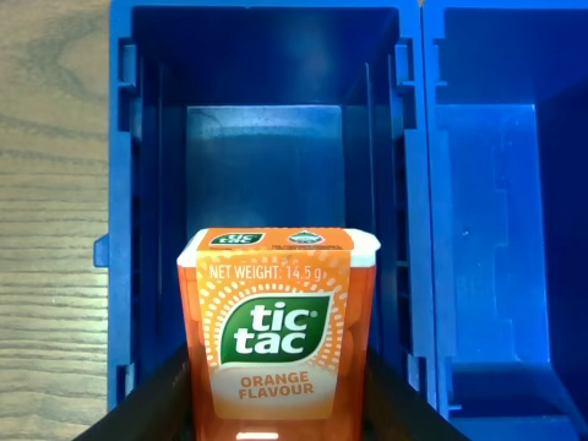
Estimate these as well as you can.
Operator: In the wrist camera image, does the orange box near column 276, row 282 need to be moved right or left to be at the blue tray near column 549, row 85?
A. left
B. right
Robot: B
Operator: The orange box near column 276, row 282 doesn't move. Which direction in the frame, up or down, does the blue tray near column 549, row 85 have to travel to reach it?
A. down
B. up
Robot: A
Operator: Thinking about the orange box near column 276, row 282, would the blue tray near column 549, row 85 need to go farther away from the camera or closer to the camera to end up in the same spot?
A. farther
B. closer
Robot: B
